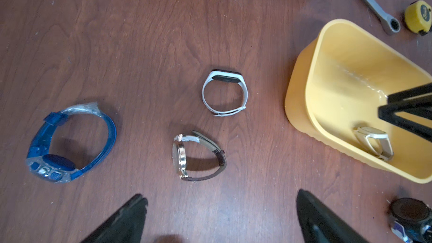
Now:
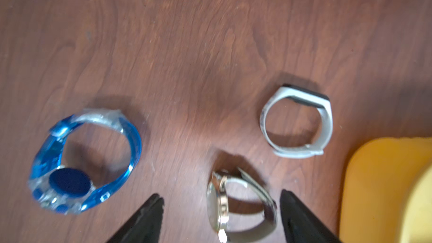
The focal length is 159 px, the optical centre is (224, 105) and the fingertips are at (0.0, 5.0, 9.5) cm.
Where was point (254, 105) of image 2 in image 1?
[196, 88]
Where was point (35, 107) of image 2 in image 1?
[24, 116]
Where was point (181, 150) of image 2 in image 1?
[148, 128]
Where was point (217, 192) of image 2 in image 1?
[177, 146]
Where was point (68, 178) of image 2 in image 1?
[57, 159]
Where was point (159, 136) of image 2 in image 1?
[130, 121]
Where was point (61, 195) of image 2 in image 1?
[54, 167]
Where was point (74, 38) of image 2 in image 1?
[57, 62]
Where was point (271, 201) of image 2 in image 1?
[219, 149]
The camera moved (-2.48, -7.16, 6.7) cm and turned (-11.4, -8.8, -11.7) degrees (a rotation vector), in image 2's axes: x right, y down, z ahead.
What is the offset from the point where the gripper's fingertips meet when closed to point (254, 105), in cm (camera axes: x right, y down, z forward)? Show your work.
Match in image 1: (196, 88)
Lens distortion: small
Corrected for the turn = (196, 88) rotated by (11.4, 8.8, 11.7) degrees = (227, 52)
Disparity in y = 52 - 105 = -53 px
Pixels from centre = 52 - 105 = -53 px
Depth = (focal length * move down - pixels from centre * move ahead) / disparity = (159 * (-7.16) - (-53) * 6.7) / (-53) = (-1138.44 - (-355.1)) / (-53) = -783.34 / (-53) = 14.8 cm
Right of the camera = (x - centre x) * depth / focal length = (254 - 224) * 14.8 / 159 = 2.8 cm
Down from the camera = (y - centre y) * depth / focal length = (105 - 105) * 14.8 / 159 = 0.0 cm
From the fingertips = (right, down, depth) - fingertips = (2.8, 0.0, 14.8) - (0.0, 5.0, 9.5) = (2.8, -5.0, 5.3) cm
Would the fingertips close on that exact spot? no
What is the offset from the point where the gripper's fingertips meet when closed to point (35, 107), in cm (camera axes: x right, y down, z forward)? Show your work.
Match in image 1: (24, 116)
Lens distortion: small
Corrected for the turn = (24, 116) rotated by (11.4, 8.8, 11.7) degrees = (77, 52)
Disparity in y = 52 - 107 = -55 px
Pixels from centre = 52 - 105 = -53 px
Depth = (focal length * move down - pixels from centre * move ahead) / disparity = (159 * (-7.16) - (-53) * 6.7) / (-55) = (-1138.44 - (-355.1)) / (-55) = -783.34 / (-55) = 14.2 cm
Right of the camera = (x - centre x) * depth / focal length = (35 - 224) * 14.2 / 159 = -16.9 cm
Down from the camera = (y - centre y) * depth / focal length = (107 - 105) * 14.2 / 159 = 0.2 cm
From the fingertips = (right, down, depth) - fingertips = (-16.9, 0.2, 14.2) - (0.0, 5.0, 9.5) = (-16.9, -4.8, 4.7) cm
Would the fingertips close on that exact spot? no
